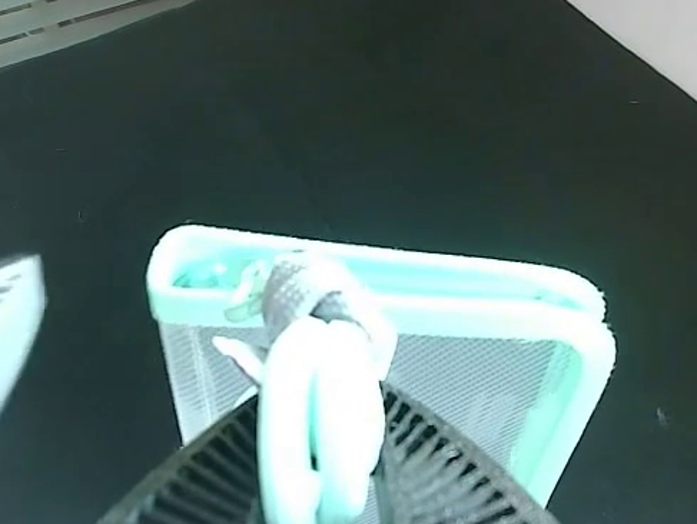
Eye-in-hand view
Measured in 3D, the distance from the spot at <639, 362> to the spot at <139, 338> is 30.7cm.
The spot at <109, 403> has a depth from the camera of 38.8cm.
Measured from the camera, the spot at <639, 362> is 38.5cm away.
